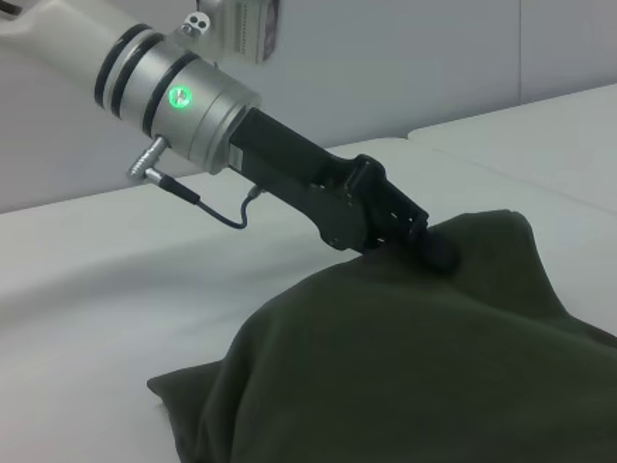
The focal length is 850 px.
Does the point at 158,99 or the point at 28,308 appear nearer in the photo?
the point at 158,99

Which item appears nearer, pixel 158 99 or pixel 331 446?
pixel 331 446

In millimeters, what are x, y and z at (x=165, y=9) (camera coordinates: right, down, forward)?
(-145, -226, 869)

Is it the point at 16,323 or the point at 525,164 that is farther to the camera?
the point at 525,164

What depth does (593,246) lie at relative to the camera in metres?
0.64

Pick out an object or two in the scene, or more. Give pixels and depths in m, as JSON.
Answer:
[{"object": "shirt", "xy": [463, 414], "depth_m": 0.375}]

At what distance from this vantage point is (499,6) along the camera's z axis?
103.8cm

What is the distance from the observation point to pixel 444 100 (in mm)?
1052

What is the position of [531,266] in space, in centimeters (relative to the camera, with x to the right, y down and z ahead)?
(13.6, 2.1, 52.0)

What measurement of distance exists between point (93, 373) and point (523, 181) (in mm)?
453

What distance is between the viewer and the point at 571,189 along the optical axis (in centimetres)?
76.8

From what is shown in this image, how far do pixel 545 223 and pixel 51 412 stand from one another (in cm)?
41.1

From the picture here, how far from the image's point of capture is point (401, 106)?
1.03 m

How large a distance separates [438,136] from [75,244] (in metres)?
0.44

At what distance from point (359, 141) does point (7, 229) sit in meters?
0.41

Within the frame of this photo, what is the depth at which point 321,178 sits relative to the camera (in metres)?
0.53

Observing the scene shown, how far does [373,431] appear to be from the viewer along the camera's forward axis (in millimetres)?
379

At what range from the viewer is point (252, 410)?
1.303ft
